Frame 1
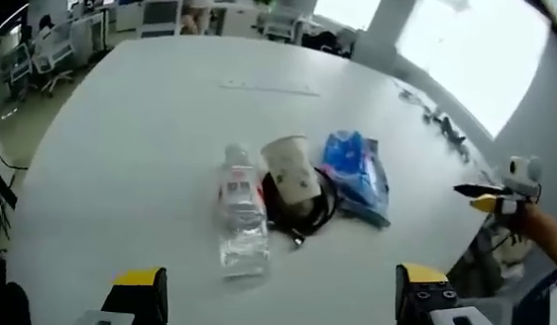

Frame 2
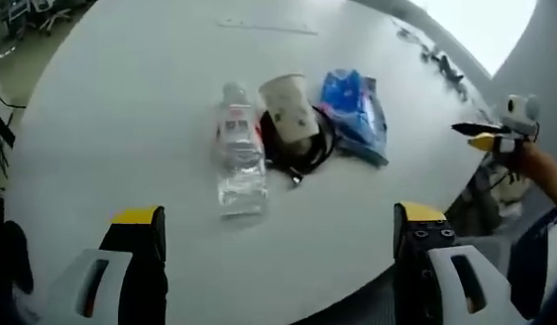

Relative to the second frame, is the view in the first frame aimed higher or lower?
higher
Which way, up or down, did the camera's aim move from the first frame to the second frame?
down
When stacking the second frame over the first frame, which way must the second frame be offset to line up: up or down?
down
